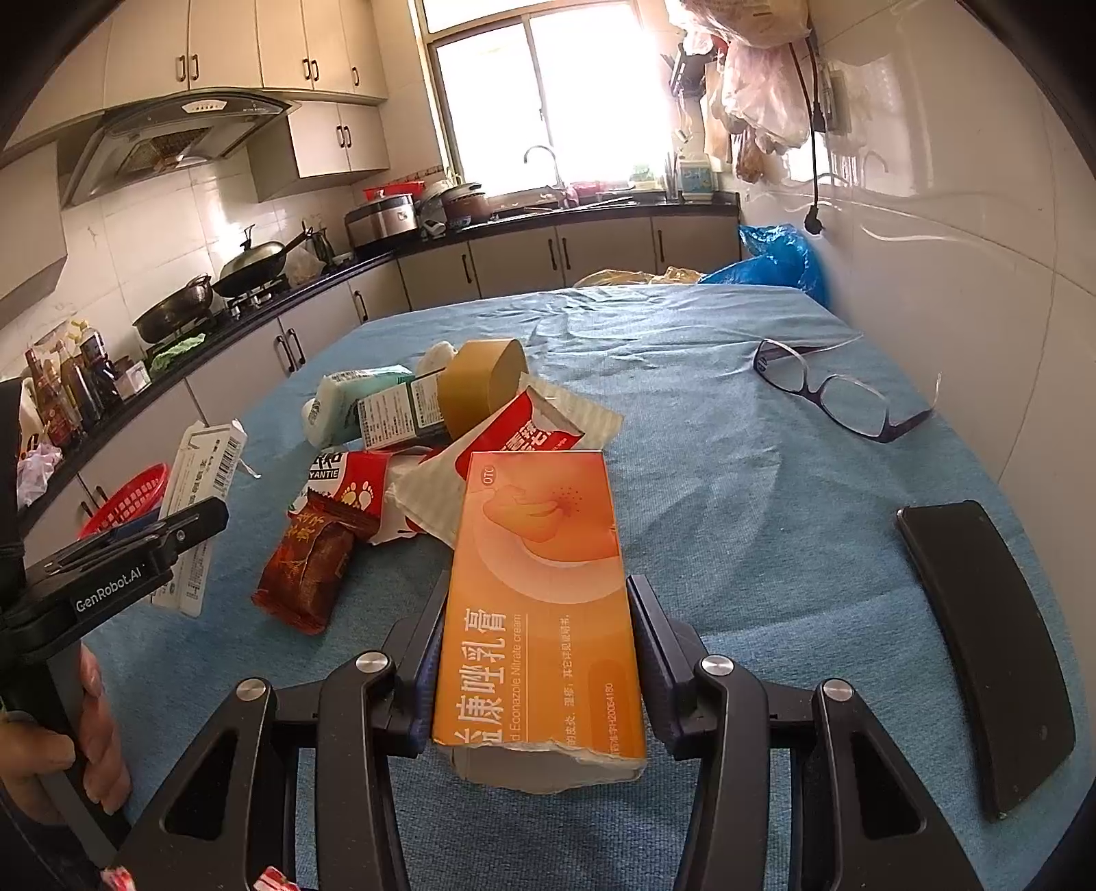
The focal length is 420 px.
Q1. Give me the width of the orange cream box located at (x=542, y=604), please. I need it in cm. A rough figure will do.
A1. 4cm

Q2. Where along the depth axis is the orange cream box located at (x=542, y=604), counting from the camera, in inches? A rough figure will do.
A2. 4in

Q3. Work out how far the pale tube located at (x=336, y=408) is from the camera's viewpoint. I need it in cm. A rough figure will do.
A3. 24cm

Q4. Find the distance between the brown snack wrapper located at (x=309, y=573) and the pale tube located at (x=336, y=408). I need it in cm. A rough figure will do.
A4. 11cm

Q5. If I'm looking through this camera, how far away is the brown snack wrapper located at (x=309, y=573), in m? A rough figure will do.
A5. 0.17m

